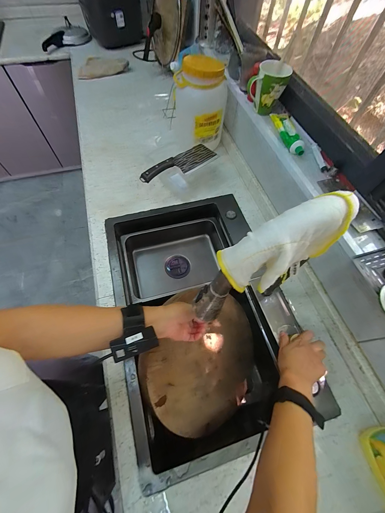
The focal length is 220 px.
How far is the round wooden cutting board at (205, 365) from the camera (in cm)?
59.5
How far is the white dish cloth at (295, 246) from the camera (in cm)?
27.1
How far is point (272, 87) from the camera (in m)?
0.612
